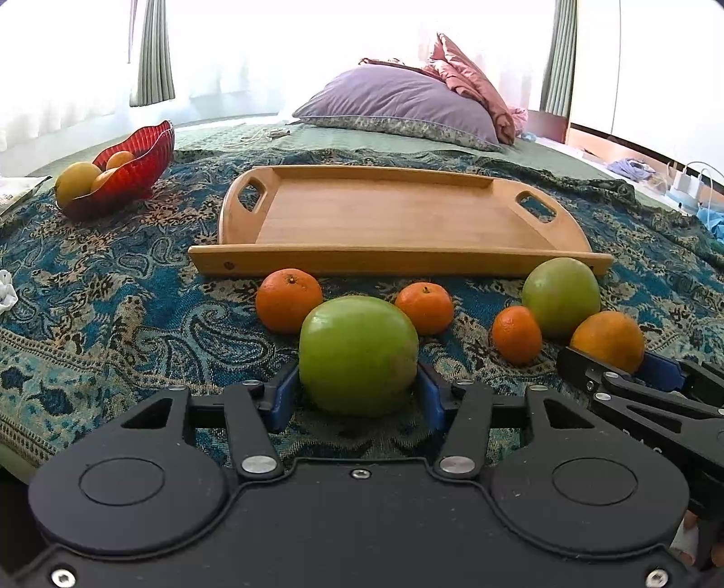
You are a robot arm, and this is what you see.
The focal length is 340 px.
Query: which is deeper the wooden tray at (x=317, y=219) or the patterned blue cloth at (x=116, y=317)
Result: the wooden tray
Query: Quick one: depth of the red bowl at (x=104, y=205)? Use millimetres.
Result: approx. 333 mm
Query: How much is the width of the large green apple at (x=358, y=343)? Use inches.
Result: approx. 1.8 in
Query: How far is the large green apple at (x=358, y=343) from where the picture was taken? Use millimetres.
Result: approx. 121 mm
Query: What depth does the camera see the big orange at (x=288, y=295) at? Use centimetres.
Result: approx. 18.4 cm
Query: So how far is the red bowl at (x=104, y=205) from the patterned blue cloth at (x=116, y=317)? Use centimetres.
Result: approx. 27.5 cm
